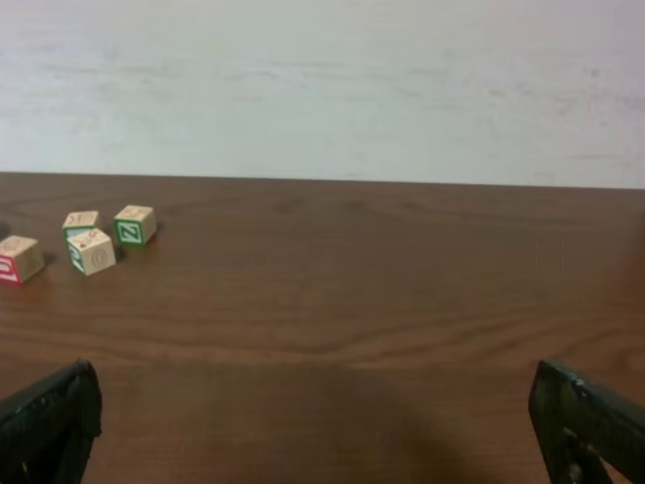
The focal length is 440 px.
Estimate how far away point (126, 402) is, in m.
0.289
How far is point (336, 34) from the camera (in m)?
0.531
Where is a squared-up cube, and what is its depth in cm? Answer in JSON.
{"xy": [14, 257], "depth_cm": 37.6}
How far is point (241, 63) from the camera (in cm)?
53.5
